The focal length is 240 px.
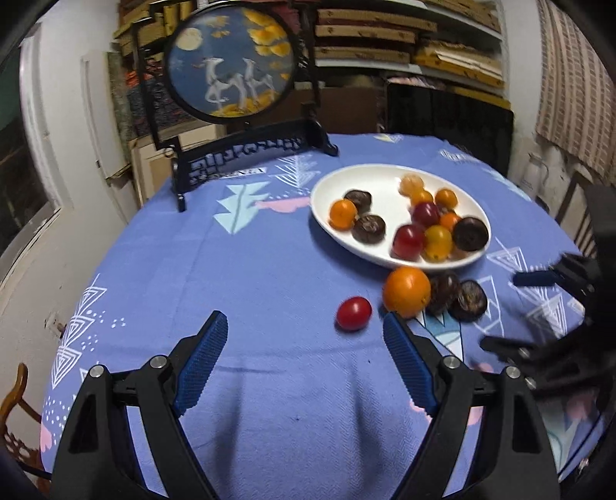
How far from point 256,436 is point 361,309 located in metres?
0.134

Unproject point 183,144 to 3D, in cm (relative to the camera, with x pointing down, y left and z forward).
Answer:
(-60.3, 67.2, 109.3)

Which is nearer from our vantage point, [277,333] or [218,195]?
[277,333]

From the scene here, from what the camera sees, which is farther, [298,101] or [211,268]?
[298,101]

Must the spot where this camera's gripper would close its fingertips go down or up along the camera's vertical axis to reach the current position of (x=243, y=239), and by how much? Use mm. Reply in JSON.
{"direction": "up", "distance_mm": 52}

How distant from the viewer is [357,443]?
0.408ft

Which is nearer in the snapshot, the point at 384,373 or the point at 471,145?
the point at 384,373

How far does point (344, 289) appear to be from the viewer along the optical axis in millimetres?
236

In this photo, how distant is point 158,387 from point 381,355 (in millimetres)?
171

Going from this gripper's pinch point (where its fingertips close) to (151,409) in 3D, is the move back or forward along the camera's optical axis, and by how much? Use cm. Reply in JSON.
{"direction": "back", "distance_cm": 8.4}

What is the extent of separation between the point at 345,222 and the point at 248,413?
22.7 cm

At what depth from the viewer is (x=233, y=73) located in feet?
1.218

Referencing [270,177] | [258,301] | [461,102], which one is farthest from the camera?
[461,102]

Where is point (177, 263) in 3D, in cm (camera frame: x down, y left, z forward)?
(1.4, 17.1, 28.5)

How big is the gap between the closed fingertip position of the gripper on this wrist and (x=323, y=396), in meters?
0.080

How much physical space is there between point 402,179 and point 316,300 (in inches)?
10.04

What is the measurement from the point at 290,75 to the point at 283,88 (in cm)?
3.9

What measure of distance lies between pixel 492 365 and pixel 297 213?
0.316 m

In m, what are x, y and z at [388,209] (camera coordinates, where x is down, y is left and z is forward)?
(-0.065, -0.125, 0.333)

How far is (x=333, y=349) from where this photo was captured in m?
0.188

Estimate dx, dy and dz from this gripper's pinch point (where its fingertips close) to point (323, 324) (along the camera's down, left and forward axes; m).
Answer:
(0.030, -0.017, 0.077)

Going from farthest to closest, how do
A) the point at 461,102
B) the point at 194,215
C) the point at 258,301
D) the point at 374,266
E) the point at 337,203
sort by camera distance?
the point at 461,102
the point at 194,215
the point at 337,203
the point at 374,266
the point at 258,301

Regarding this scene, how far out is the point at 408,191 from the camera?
34.7cm

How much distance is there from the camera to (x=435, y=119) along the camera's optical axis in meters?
1.012

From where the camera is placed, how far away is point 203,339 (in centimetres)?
8.8

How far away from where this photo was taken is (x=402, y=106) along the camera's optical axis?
99.5cm

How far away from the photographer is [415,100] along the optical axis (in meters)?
0.960
